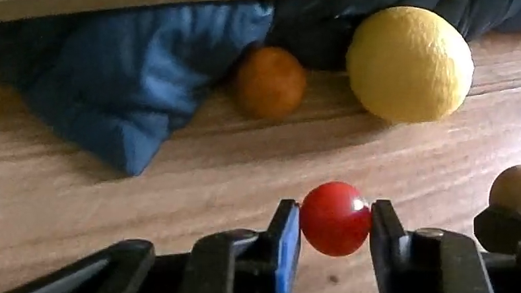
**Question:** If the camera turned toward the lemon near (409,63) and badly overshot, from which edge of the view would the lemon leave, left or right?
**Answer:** left

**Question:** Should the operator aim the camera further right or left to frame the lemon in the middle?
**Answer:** right

